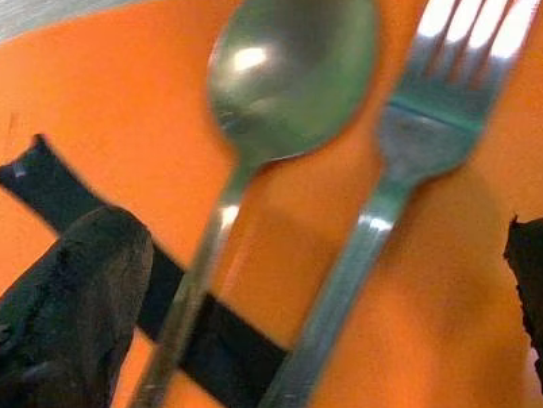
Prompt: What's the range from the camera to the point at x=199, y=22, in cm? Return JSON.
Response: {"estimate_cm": 15.6}

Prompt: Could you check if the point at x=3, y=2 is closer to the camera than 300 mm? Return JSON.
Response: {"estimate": true}

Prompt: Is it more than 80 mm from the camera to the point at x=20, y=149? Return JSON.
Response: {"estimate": true}

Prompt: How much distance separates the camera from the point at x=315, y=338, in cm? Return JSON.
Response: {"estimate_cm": 11.7}

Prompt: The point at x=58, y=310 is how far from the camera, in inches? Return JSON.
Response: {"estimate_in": 2.7}

